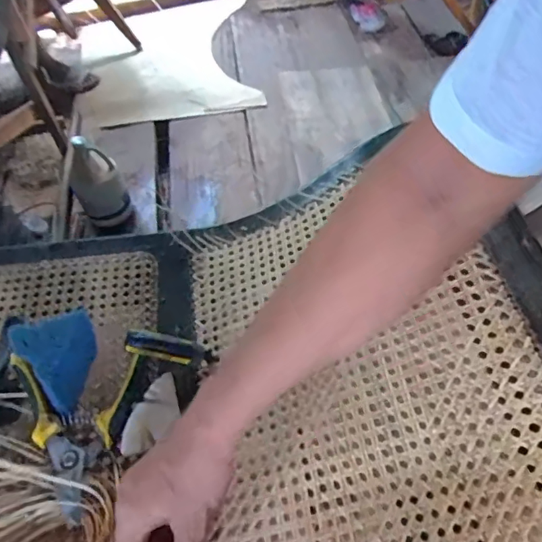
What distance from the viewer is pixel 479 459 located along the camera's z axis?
1.215ft

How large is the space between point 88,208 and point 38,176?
0.408m

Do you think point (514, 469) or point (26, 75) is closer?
point (514, 469)

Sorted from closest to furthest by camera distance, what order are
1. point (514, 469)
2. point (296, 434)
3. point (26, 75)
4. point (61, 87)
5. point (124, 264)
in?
point (514, 469) → point (296, 434) → point (124, 264) → point (26, 75) → point (61, 87)

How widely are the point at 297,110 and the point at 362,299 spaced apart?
68.65 inches

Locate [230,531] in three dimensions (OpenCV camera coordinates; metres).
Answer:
(-0.034, 0.221, 0.431)

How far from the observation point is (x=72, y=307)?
0.578 meters

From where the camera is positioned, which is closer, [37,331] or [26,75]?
[37,331]

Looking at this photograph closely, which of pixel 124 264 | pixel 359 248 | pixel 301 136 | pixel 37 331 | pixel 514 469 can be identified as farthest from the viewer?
pixel 301 136

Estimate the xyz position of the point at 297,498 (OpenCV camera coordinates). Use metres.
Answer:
(0.022, 0.189, 0.420)

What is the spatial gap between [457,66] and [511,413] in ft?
0.819

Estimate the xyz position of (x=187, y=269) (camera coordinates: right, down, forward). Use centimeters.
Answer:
(-10.0, -0.2, 60.9)

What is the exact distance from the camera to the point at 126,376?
525mm

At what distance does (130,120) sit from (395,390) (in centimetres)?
177.5

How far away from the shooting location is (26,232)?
1.666m

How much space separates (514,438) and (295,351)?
174mm

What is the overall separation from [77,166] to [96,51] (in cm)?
102.0

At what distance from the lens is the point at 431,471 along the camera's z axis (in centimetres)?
38.2

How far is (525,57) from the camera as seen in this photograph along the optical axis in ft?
0.747

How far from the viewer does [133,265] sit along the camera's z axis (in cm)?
61.2

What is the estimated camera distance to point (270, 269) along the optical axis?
56.8 cm

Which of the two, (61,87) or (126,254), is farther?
(61,87)

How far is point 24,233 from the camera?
65.46 inches
